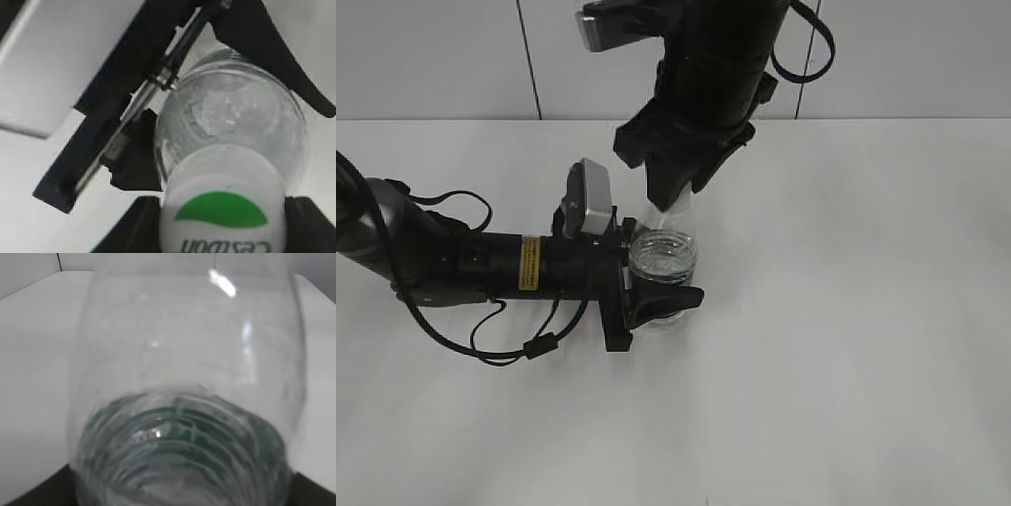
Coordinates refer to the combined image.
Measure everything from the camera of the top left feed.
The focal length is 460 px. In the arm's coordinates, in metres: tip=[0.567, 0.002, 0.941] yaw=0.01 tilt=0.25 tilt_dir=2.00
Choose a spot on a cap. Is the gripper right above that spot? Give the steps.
Cap: at (218, 228)
Where the gripper would land: (223, 231)
Error right in the picture ≈ 0.000 m
Error up in the picture ≈ 0.006 m
Picture right, in the arm's axes = (cos(yaw), sin(yaw)) = (cos(0.01), sin(0.01)) = (1.000, 0.010)
Picture up, in the arm's axes = (-sin(yaw), cos(yaw)) = (-0.010, 1.000)
Move = error right · picture right + error up · picture up = 0.000 · (1.000, 0.010) + 0.006 · (-0.010, 1.000) = (0.000, 0.006) m
Target = tip + move = (0.567, 0.002) + (0.000, 0.006) = (0.567, 0.008) m
Length of the move = √(0.000² + 0.006²) = 0.006 m
Lined up (within 0.02 m)? 0.006 < 0.02, so yes
